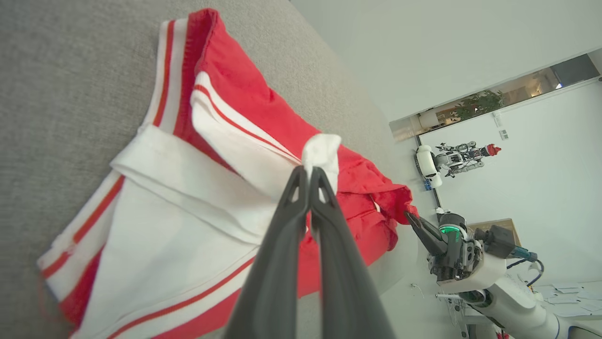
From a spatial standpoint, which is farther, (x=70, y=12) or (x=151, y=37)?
(x=151, y=37)

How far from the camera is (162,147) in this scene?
13.9cm

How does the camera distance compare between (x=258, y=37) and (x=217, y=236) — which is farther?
(x=258, y=37)

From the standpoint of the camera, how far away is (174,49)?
0.161 meters

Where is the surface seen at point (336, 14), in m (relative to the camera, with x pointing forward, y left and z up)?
(0.754, -0.117, 0.494)

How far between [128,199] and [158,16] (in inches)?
5.35

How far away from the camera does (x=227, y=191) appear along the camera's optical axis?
0.164 metres

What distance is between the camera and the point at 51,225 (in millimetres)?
97

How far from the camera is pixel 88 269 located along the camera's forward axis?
0.104 m

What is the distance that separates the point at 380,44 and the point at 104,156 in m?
0.965

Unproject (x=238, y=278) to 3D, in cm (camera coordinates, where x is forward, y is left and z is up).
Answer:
(16.6, 4.6, -8.5)

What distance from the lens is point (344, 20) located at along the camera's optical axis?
0.777 meters

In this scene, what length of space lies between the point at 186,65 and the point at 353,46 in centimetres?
85.0

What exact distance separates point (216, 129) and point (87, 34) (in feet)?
0.291

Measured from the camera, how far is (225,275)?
0.161 meters

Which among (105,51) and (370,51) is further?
(370,51)

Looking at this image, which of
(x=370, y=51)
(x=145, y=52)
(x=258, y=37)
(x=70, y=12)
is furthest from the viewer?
(x=370, y=51)

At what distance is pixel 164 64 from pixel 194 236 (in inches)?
4.67

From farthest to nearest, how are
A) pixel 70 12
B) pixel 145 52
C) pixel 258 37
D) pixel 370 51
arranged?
1. pixel 370 51
2. pixel 258 37
3. pixel 145 52
4. pixel 70 12

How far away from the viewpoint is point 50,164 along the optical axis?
10.1 centimetres

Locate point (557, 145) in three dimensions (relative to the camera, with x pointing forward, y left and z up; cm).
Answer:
(265.6, -313.6, 20.8)

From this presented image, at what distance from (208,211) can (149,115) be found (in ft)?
0.237

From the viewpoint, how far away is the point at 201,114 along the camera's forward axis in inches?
5.74
